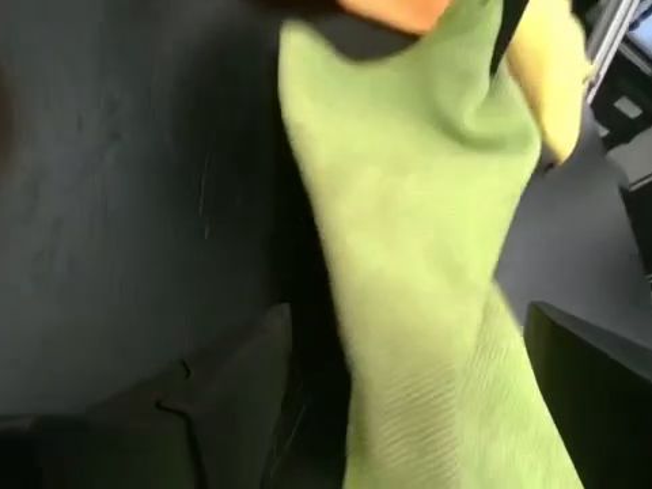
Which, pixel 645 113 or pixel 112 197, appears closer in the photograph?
pixel 112 197

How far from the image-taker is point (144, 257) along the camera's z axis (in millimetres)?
137

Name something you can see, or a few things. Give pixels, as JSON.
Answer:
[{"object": "towel", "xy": [408, 272]}]

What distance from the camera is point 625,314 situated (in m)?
0.257

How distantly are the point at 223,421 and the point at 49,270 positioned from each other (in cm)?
8.1

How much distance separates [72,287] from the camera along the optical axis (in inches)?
4.90

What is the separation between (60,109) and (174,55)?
0.159ft

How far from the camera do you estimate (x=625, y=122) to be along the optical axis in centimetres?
52.8

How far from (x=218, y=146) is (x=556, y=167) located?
232 mm

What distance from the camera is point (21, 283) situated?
11.9 cm

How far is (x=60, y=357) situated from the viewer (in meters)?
0.117

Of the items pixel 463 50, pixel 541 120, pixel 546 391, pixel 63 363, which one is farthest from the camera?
pixel 541 120

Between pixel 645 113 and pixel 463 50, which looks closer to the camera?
pixel 463 50

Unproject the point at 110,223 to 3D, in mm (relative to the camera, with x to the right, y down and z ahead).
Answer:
(-63, -6, 136)

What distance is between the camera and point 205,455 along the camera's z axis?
6.5 centimetres

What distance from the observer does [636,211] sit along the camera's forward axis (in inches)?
86.08

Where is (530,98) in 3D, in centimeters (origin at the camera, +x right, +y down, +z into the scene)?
(12.5, -8.9, 25.7)

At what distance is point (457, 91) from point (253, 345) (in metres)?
0.133
